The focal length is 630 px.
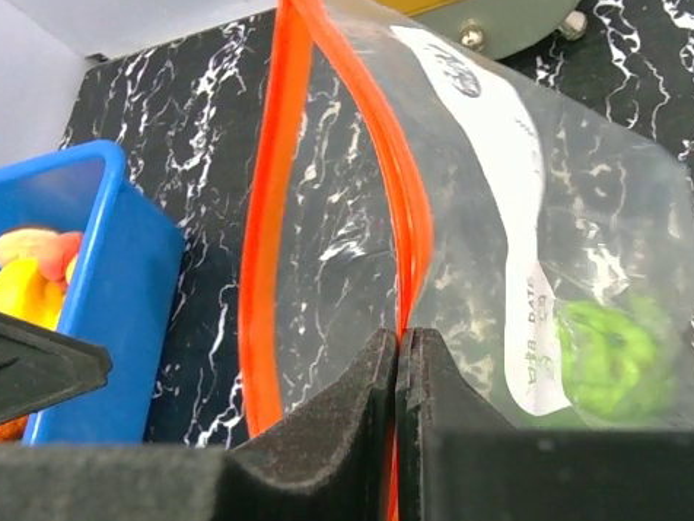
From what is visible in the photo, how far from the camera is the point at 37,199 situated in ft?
2.265

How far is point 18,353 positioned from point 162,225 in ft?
1.220

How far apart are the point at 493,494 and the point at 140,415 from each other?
0.614 meters

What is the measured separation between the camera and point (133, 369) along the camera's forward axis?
0.590 meters

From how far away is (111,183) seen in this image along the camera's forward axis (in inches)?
22.46

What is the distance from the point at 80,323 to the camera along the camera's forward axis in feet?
1.753

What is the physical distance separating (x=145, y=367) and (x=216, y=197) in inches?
7.49

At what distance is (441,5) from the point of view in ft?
1.627

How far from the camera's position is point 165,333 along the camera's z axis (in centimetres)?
64.0

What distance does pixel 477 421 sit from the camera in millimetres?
87

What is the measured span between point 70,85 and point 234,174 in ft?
1.334

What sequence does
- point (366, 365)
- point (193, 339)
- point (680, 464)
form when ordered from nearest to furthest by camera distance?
point (680, 464) < point (366, 365) < point (193, 339)

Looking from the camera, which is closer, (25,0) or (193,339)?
(193,339)

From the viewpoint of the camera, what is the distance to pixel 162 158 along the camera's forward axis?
0.769m

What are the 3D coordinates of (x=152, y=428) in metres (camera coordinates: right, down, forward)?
(-0.174, 0.153, 0.602)

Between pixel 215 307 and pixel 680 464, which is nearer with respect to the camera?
pixel 680 464

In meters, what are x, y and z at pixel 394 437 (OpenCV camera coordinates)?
(0.010, 0.036, 0.130)

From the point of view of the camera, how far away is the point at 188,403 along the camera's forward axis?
1.942 feet

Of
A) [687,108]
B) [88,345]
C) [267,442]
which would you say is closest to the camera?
[267,442]

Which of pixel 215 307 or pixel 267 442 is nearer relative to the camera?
pixel 267 442

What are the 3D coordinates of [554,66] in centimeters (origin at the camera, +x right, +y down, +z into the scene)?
(18.3, -17.1, 53.7)
